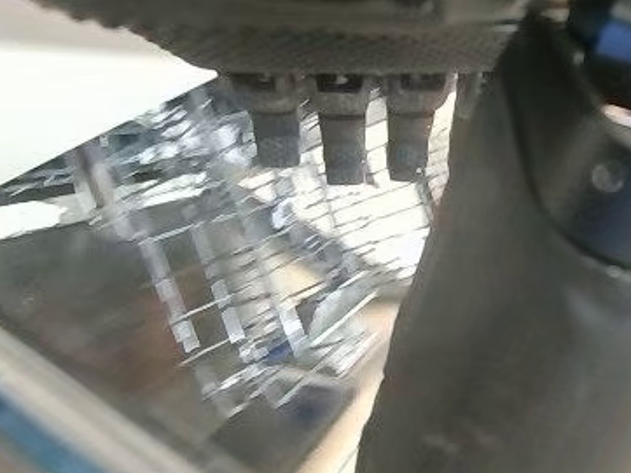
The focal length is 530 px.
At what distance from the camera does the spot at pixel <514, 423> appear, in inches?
2.5 in
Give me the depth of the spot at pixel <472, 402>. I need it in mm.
65 mm
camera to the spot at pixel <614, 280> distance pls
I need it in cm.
4.9 cm
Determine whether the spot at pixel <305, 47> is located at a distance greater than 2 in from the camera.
Yes
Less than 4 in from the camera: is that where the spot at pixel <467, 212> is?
Yes
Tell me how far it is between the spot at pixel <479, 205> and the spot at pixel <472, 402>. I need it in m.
0.026 m
